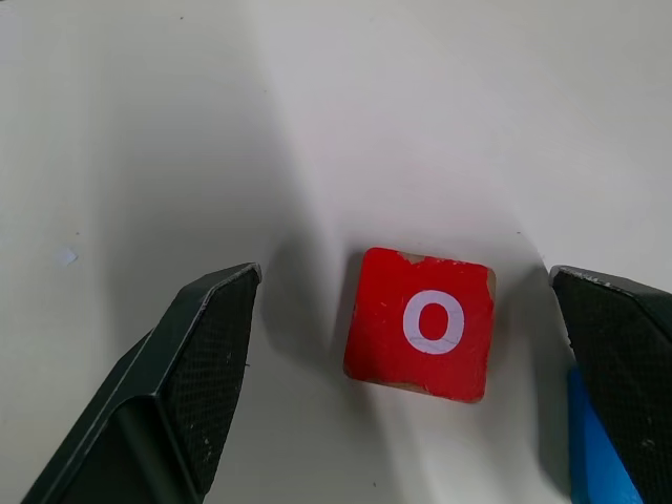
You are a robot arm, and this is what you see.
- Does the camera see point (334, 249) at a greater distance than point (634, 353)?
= yes
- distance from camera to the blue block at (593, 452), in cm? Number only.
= 8.8
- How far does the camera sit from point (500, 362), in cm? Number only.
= 10.6
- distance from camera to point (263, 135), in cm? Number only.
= 12.8
